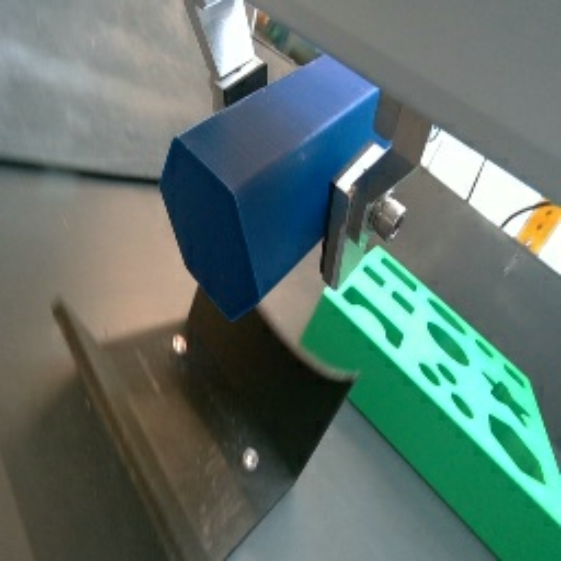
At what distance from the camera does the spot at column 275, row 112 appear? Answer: 11.4 centimeters.
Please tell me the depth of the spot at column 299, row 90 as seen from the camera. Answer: 12.2 centimeters.
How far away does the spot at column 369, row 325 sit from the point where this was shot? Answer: 30.3 centimeters.
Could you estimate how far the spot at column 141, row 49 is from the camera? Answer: 39.4 centimeters.
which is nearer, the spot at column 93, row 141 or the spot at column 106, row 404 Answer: The spot at column 106, row 404.
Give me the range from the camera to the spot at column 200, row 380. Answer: 22.8 centimeters.
